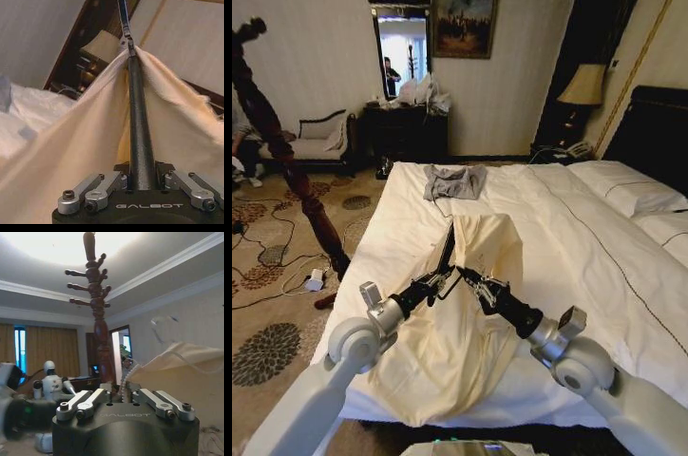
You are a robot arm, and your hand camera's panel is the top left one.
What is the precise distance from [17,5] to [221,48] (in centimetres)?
263.4

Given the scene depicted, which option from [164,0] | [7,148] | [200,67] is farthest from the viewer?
[164,0]

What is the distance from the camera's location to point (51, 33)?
3.669 metres

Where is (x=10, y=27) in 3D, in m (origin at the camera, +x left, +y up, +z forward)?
(1.335, 1.120, 3.327)

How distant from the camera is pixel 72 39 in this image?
3.754m

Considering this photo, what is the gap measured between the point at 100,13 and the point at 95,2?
20.2 centimetres

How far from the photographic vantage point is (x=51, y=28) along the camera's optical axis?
3635 millimetres

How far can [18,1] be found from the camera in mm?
3244

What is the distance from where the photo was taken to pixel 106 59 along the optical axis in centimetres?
262.2

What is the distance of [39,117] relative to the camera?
4.018 ft

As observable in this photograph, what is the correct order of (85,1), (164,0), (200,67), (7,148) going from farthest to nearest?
(85,1) → (164,0) → (200,67) → (7,148)

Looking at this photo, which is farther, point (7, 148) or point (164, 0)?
point (164, 0)

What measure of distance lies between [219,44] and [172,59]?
0.458 m

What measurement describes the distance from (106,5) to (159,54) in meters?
1.659

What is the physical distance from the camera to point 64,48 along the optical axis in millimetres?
3789

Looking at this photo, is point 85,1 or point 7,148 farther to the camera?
point 85,1

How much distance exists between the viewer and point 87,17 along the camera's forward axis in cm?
372.2

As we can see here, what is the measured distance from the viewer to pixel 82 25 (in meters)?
3.726

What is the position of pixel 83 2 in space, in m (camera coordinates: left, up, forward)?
(0.429, 1.670, 3.747)

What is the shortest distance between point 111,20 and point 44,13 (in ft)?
3.353

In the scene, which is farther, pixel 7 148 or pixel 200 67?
pixel 200 67

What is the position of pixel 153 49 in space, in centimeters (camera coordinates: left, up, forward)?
(-43.1, 65.7, 253.9)

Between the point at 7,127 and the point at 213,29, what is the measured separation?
6.286ft
